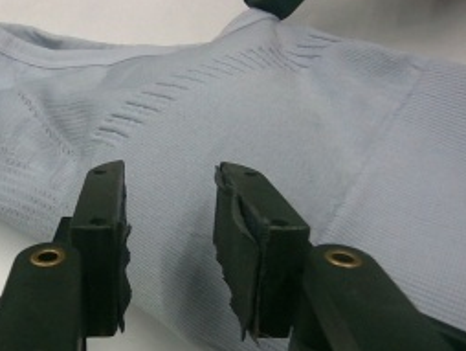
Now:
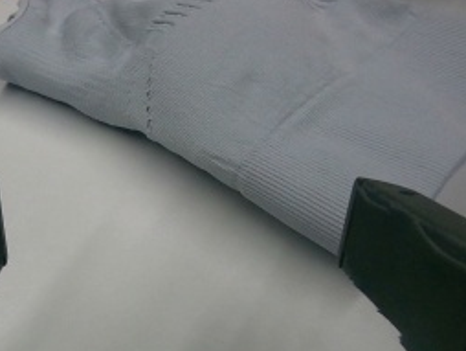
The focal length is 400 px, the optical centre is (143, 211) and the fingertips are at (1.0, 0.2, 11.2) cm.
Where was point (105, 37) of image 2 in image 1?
[40, 135]
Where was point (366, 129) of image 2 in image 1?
[401, 268]
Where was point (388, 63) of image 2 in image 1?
[401, 143]
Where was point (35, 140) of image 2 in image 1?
out of view
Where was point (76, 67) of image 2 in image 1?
[9, 180]
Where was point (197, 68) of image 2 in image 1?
[168, 206]
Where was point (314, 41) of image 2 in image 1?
[308, 129]
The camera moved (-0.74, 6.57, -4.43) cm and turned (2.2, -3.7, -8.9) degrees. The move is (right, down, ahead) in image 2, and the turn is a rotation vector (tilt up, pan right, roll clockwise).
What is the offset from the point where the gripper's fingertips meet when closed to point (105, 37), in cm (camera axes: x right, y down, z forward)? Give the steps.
In image 1: (40, 135)
Lens distortion: small
With the camera's turn undone = (40, 135) rotated by (-2.2, 3.7, 8.9) degrees = (79, 139)
Disparity in y = 139 − 37 = 102 px
Pixels from centre = 139 − 211 = -72 px
Depth = (focal length × move down − pixels from centre × move ahead) / disparity = (400 × 6.57 − (-72) × (-4.43)) / 102 = (2628 − 318.96) / 102 = 2309.04 / 102 = 22.6 cm
Right of the camera = (x − centre x) × depth / focal length = (105 − 143) × 22.6 / 400 = -2.1 cm
Down from the camera = (y − centre y) × depth / focal length = (37 − 211) × 22.6 / 400 = -9.8 cm
Offset = (right, down, depth) − fingertips = (-2.1, -9.8, 22.6) − (1.0, 0.2, 11.2) = (-3.1, -10.0, 11.4) cm
Between the fingers? no
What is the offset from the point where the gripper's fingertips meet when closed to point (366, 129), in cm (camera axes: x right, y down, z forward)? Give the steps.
In image 1: (401, 268)
Lens distortion: small
With the camera's turn undone = (401, 268) rotated by (-2.2, 3.7, 8.9) degrees = (427, 330)
Disparity in y = 330 − 129 = 201 px
Pixels from centre = 330 − 211 = 119 px
Depth = (focal length × move down − pixels from centre × move ahead) / disparity = (400 × 6.57 − 119 × (-4.43)) / 201 = (2628 − (-527.17)) / 201 = 3155.17 / 201 = 15.7 cm
Right of the camera = (x − centre x) × depth / focal length = (366 − 143) × 15.7 / 400 = 8.8 cm
Down from the camera = (y − centre y) × depth / focal length = (129 − 211) × 15.7 / 400 = -3.2 cm
Offset = (right, down, depth) − fingertips = (8.8, -3.2, 15.7) − (1.0, 0.2, 11.2) = (7.8, -3.4, 4.5) cm
Between the fingers? no
